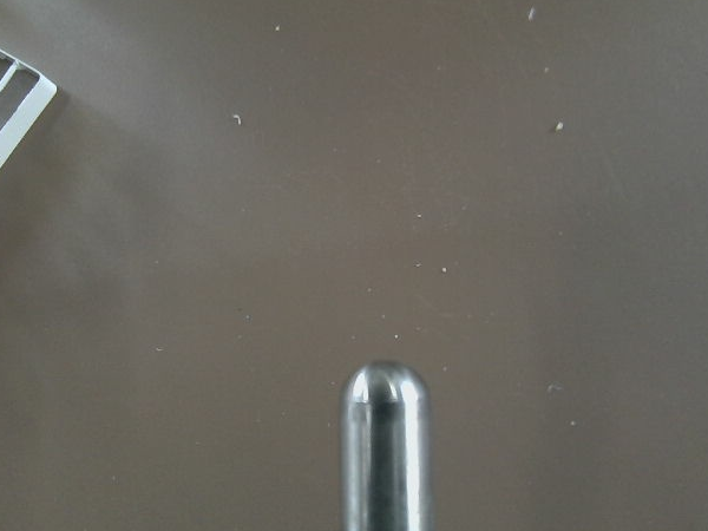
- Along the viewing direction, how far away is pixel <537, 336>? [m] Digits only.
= 0.258
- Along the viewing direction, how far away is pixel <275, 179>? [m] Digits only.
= 0.304
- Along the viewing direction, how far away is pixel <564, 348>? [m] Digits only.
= 0.254
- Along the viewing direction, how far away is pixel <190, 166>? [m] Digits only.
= 0.315
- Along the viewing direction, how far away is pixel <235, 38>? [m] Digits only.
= 0.334
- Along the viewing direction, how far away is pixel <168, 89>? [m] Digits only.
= 0.333
